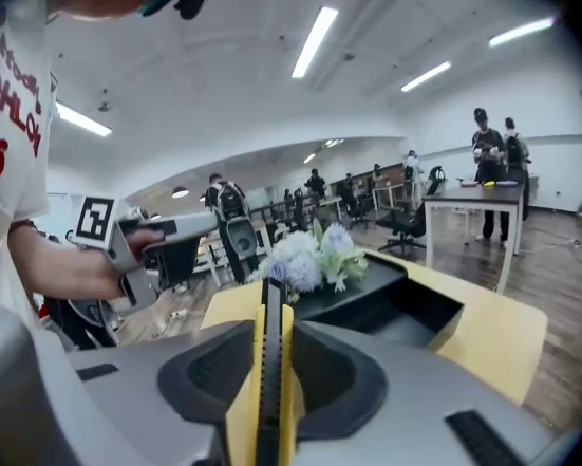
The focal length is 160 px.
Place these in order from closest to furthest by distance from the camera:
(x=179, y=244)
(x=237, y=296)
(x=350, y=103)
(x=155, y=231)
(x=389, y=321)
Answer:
1. (x=155, y=231)
2. (x=179, y=244)
3. (x=389, y=321)
4. (x=237, y=296)
5. (x=350, y=103)

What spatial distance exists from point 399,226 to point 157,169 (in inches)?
162.46

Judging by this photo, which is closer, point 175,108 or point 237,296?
point 237,296

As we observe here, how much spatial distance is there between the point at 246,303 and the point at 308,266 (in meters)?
0.258

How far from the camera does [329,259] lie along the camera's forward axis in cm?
28.8

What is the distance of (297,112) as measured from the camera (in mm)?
3085

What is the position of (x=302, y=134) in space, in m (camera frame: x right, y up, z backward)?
(0.285, 2.119, -3.170)

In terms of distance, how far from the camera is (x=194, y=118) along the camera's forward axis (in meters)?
2.521

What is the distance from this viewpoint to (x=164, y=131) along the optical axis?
236.4 cm

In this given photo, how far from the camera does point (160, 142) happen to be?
2367 mm

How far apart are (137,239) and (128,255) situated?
0.072 ft

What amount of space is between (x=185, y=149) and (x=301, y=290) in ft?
11.641

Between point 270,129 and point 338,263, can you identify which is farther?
point 270,129

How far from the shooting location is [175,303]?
1.874 m

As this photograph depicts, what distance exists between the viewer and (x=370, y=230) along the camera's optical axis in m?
3.185

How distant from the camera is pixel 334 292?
0.276m

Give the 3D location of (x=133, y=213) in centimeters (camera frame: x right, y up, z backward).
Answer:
(-18.3, 2.5, -13.5)
